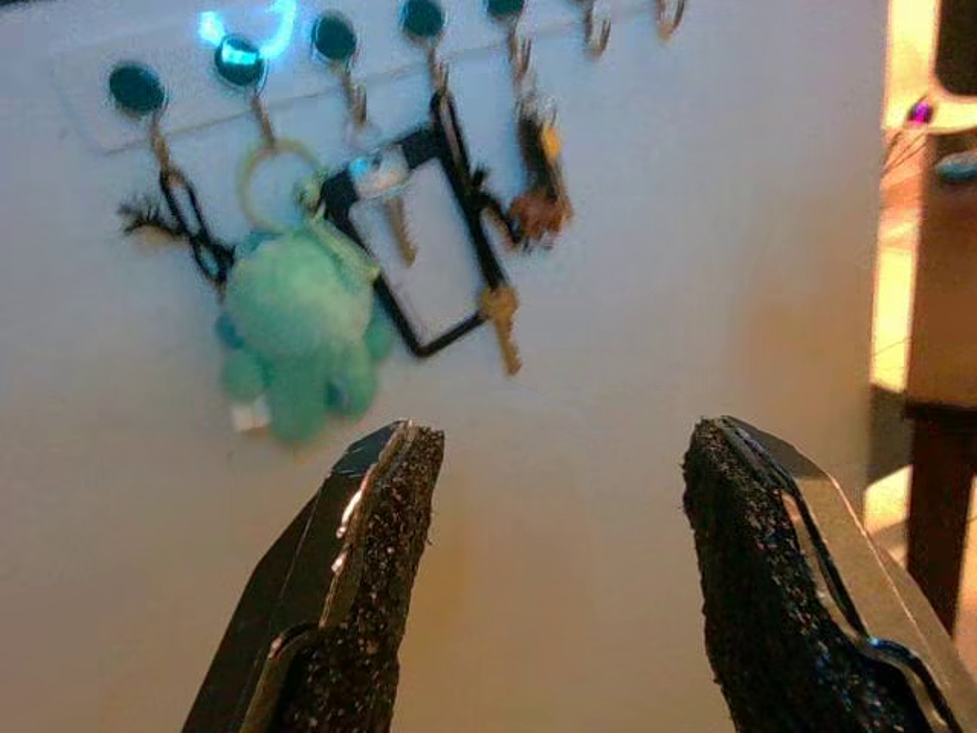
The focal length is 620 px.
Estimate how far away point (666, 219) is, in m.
0.341
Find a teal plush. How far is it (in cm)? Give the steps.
Location: (303, 329)
Opposite edges: (281, 235), (321, 427)
Span in the image = √((321 - 281)² + (427 - 235)²) = 196 px
True span ≈ 9.8 cm
Distance = focal length × true span / span in the image = 620 × 9.8 / 196 = 31.0 cm
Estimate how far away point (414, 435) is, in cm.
10.2
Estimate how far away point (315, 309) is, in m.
0.297
